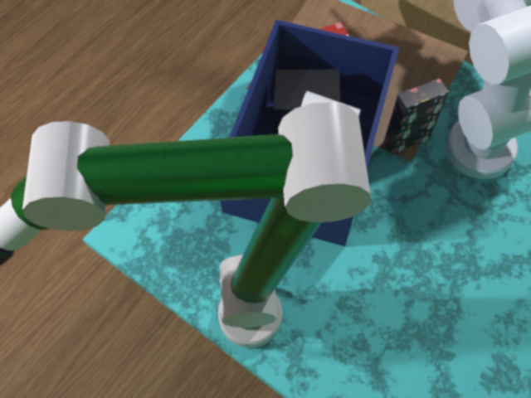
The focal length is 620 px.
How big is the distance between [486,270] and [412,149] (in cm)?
30.0

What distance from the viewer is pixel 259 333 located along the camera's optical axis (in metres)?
1.116

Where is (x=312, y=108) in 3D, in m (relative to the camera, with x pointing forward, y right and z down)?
(0.644, 0.049, -0.095)

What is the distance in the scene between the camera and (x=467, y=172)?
1.287 m

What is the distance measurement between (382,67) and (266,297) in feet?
1.942

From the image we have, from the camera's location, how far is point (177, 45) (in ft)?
8.153

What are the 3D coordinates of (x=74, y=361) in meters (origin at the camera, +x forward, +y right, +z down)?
(1.913, -0.594, 0.507)

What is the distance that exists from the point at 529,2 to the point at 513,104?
0.232 meters

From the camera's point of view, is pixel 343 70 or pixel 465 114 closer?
pixel 465 114

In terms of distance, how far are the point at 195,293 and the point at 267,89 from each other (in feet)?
1.532

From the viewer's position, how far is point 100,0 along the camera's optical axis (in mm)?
2599

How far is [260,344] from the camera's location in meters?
1.125

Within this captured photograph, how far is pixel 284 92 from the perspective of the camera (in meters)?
1.257

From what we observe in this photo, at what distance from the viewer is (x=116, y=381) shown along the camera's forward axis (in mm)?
1886

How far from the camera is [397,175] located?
1.302 meters

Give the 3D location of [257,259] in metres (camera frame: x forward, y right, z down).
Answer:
(0.842, -0.011, 0.082)

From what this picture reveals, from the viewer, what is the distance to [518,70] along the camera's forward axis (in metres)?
1.047

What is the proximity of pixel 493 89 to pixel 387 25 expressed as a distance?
17.38 inches

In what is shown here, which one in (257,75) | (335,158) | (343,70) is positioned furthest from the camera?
(343,70)

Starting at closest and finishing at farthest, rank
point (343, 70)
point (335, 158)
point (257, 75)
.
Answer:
point (335, 158)
point (257, 75)
point (343, 70)

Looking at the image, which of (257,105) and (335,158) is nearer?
(335,158)

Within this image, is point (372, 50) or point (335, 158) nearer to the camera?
point (335, 158)

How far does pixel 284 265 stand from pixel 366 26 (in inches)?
33.46
